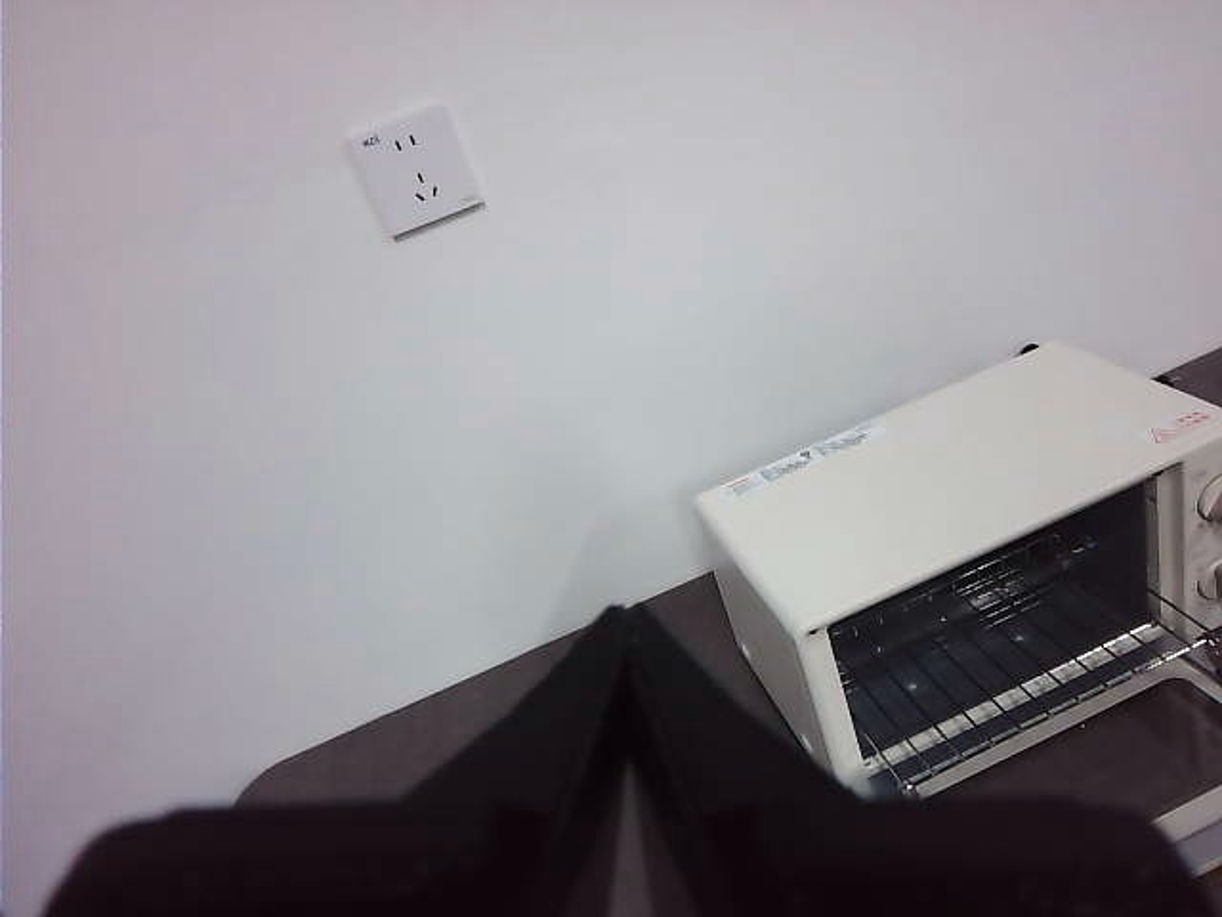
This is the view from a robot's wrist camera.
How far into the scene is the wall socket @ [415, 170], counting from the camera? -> approximately 74.3 centimeters
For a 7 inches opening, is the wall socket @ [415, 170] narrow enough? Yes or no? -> yes
